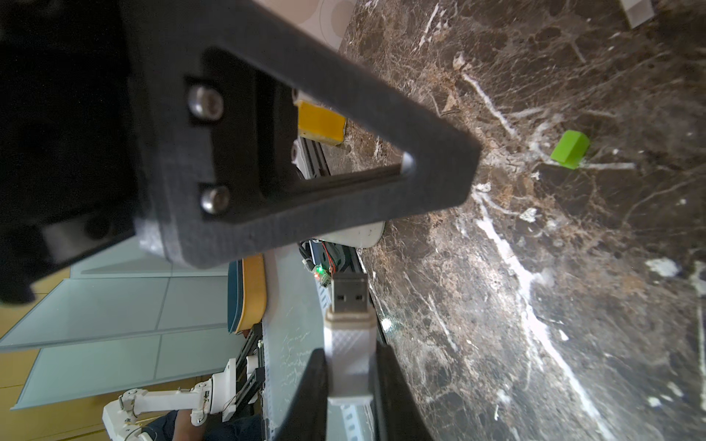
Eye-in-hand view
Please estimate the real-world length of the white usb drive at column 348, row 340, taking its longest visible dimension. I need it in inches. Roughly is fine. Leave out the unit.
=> 2
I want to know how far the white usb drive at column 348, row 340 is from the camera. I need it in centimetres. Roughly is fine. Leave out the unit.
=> 9
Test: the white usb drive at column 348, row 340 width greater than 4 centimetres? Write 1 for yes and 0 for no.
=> 0
